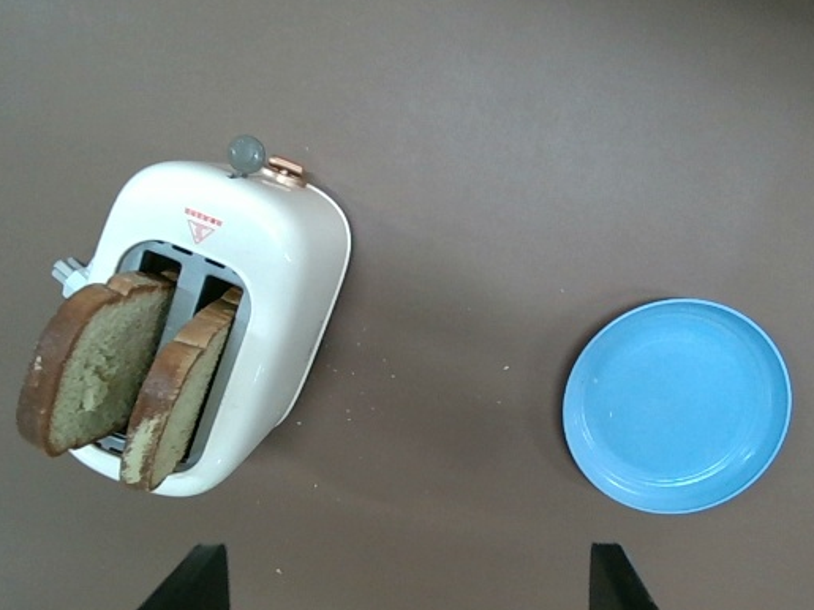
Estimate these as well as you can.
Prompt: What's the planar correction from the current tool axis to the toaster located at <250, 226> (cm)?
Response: To line the gripper up with the toaster located at <250, 226> in its own frame, it should move 11.2 cm left and 10.3 cm up.

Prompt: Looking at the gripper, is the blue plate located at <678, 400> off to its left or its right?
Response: I'm going with right.

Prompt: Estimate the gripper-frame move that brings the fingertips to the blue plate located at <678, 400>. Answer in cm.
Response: You'd move 21.5 cm right, 4.1 cm down and 38.5 cm forward.

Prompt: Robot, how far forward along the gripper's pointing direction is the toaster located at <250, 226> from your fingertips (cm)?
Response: About 21.9 cm along the axis.

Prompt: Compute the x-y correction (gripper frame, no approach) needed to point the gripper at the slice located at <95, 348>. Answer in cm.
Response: The sideways and vertical offset from the gripper's axis to the slice located at <95, 348> is 18.9 cm left and 3.3 cm up.

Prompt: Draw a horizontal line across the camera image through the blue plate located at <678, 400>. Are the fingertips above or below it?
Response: In the camera image, the fingertips are below the blue plate located at <678, 400>.

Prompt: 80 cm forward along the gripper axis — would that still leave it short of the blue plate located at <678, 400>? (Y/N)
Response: N

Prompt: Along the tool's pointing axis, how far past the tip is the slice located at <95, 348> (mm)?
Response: Roughly 180 mm ahead of the tips.

